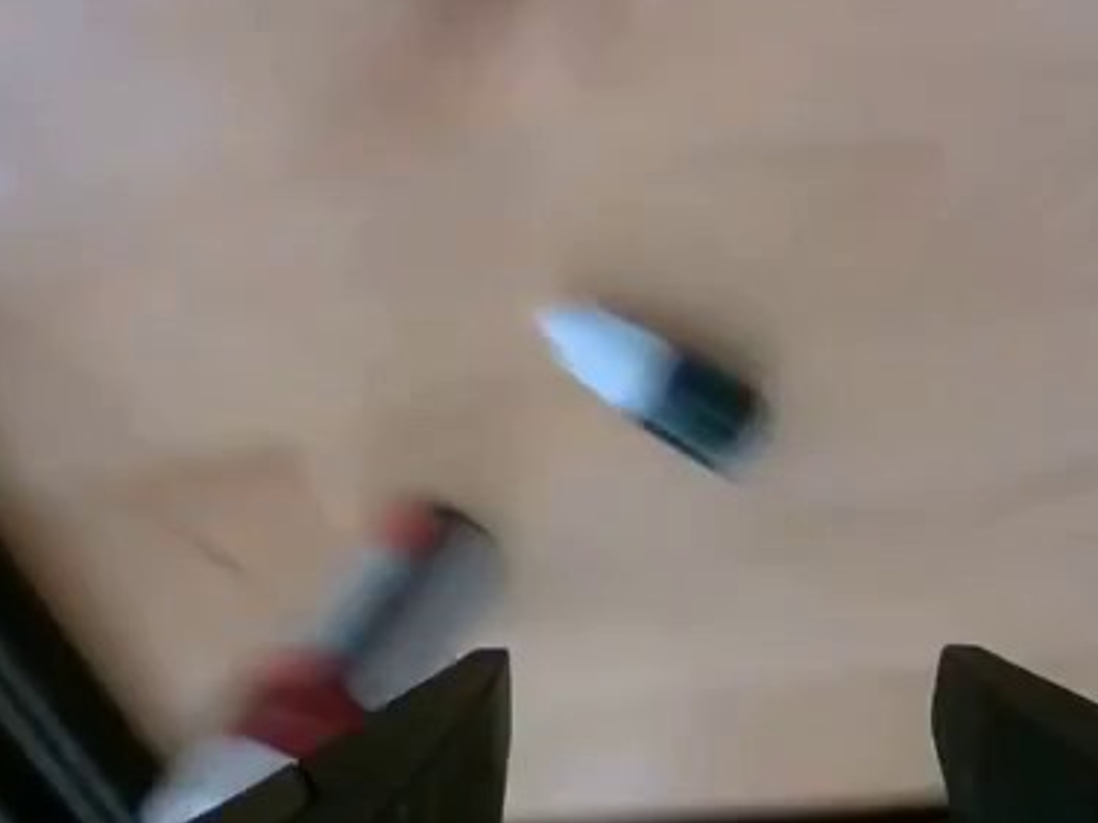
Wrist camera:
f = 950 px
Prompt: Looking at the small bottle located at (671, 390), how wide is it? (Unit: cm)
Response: 1.7 cm

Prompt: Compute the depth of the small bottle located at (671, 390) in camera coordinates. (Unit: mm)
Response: 192 mm

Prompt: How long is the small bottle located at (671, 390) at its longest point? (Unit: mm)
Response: 53 mm

